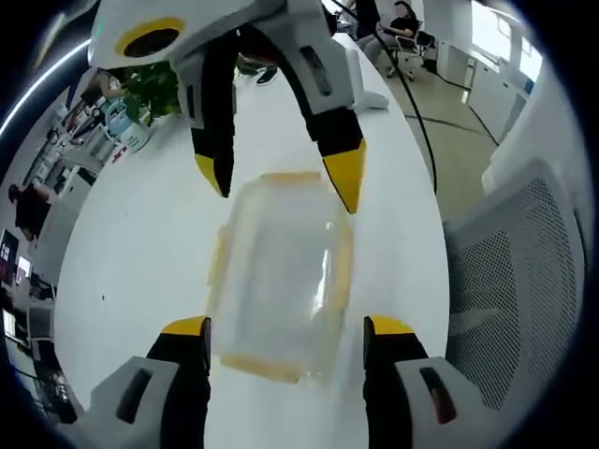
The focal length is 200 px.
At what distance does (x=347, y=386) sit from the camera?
150 millimetres

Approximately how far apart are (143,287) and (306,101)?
35.0cm

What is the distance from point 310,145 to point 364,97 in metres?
0.161

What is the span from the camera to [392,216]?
0.227 metres

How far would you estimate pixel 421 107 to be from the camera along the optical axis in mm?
1460

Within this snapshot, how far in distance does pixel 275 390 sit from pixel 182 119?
28.47 inches

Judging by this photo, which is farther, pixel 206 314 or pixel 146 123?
pixel 146 123

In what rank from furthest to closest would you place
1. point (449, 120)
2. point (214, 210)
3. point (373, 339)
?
point (449, 120)
point (214, 210)
point (373, 339)

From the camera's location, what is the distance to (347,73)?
6.1 centimetres

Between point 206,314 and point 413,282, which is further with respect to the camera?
point 206,314

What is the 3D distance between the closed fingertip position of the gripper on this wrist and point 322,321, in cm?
8.8

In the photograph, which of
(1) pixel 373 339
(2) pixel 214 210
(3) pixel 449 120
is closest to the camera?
(1) pixel 373 339

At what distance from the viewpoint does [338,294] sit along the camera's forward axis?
7.89 inches

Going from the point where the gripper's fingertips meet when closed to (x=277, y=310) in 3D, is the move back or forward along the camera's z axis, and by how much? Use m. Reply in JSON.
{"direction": "forward", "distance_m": 0.080}

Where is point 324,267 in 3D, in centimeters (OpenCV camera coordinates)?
(3.2, 4.6, 21.6)

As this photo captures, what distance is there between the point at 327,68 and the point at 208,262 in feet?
0.830

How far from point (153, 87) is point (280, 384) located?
64.7cm

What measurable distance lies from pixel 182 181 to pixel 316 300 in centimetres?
33.1

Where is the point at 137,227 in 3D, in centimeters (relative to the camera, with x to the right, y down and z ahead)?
(-33.0, 0.3, 31.5)

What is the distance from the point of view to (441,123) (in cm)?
131.7

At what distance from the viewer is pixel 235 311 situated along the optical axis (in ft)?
0.689

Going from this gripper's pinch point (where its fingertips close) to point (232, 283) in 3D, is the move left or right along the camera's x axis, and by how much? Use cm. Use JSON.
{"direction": "left", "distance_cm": 7.5}

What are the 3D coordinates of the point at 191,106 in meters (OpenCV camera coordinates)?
(-0.073, -0.085, 0.106)

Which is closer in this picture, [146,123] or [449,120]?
[146,123]

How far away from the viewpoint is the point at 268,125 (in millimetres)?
362

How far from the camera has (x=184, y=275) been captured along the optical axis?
244mm

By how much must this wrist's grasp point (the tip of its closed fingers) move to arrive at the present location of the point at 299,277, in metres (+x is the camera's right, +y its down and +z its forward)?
(0.006, 0.006, 0.093)
